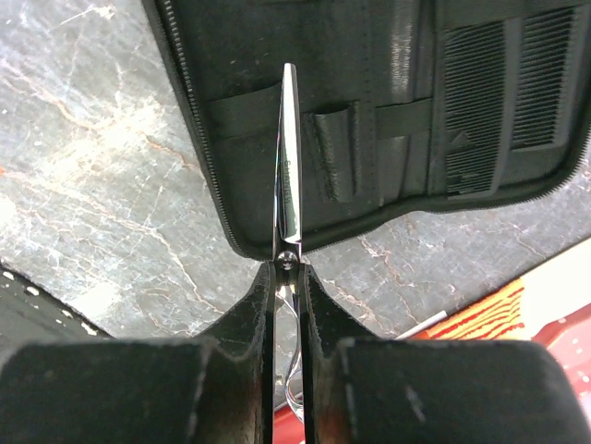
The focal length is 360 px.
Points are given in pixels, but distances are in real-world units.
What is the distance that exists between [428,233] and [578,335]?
0.761 ft

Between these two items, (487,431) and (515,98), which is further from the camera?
(515,98)

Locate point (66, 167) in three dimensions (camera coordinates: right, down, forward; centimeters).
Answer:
(-10.9, -2.6, 17.2)

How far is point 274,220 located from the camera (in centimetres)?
14.2

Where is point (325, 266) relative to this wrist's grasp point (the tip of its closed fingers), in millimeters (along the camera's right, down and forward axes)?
(24, 10, 101)

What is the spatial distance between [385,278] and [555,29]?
0.177m

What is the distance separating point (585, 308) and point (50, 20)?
0.446 meters

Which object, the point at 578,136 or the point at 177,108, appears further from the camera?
the point at 578,136

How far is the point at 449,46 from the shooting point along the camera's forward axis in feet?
0.553

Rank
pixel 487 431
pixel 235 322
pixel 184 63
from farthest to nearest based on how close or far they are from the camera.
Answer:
pixel 184 63 → pixel 235 322 → pixel 487 431

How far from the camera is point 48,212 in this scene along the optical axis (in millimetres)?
182

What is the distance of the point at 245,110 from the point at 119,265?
12.0 cm

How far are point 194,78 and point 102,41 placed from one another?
4.1 cm

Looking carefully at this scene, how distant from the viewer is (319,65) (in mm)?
164

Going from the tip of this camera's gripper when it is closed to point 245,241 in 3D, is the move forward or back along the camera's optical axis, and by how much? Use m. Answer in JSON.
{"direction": "forward", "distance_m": 0.050}

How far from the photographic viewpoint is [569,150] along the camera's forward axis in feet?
0.674

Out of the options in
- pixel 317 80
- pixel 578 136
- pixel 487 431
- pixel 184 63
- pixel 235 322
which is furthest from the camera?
pixel 578 136

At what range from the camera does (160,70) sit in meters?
0.158

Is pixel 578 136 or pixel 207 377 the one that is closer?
pixel 207 377

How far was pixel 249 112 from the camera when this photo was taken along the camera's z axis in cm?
16.1

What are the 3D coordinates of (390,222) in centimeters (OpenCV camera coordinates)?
(6.4, 0.0, 24.1)

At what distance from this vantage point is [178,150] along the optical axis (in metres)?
0.180

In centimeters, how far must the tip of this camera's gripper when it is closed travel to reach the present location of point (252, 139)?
6.5

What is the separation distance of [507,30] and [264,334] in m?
0.177

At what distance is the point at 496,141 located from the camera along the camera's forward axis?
7.81 inches

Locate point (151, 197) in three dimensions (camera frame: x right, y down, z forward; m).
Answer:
(-0.075, -0.013, 0.191)

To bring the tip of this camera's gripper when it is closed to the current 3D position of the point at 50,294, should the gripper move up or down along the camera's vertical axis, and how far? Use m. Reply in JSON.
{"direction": "down", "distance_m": 0.021}
